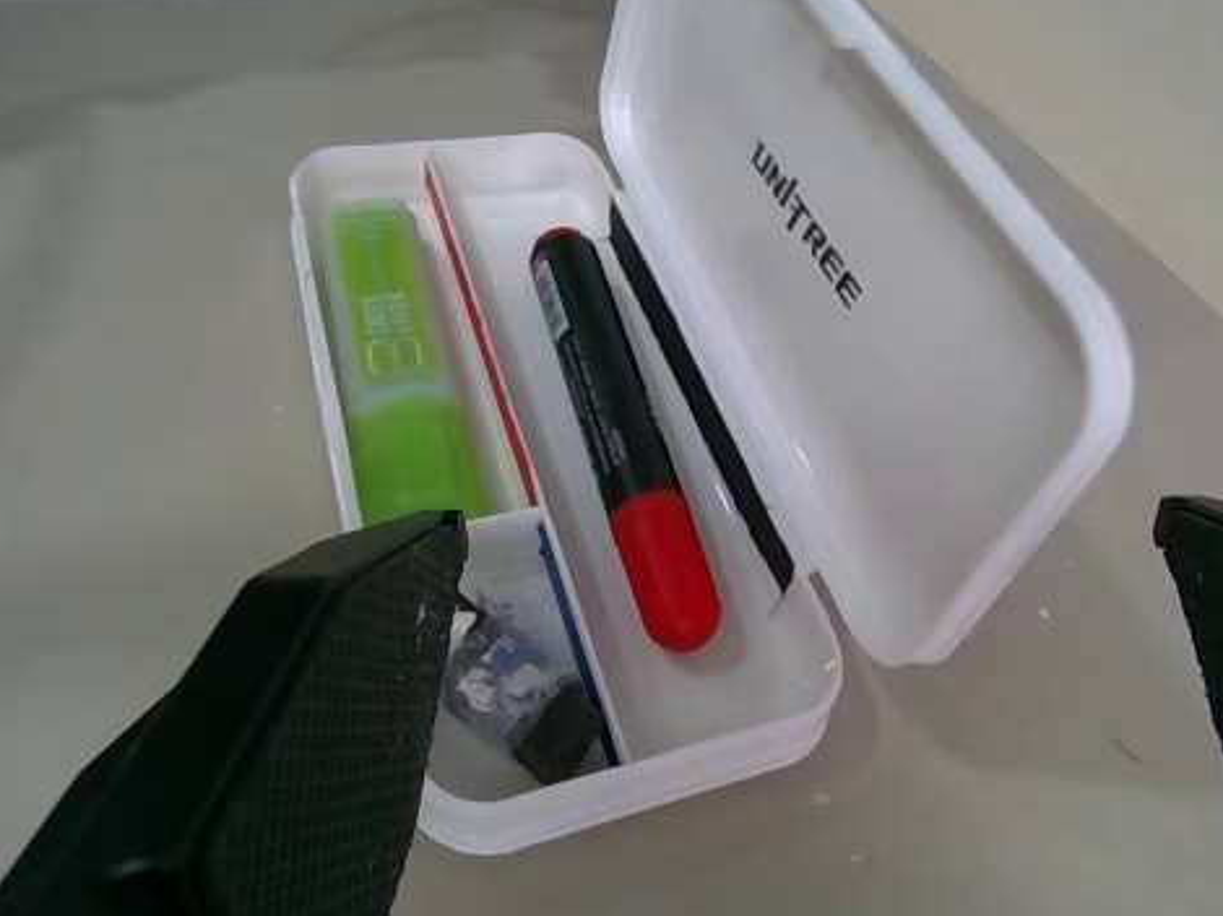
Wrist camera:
* **depth to the red marker located at [612, 420]:** 24.7 centimeters
* **the red marker located at [612, 420] physical width:** 1.7 centimeters
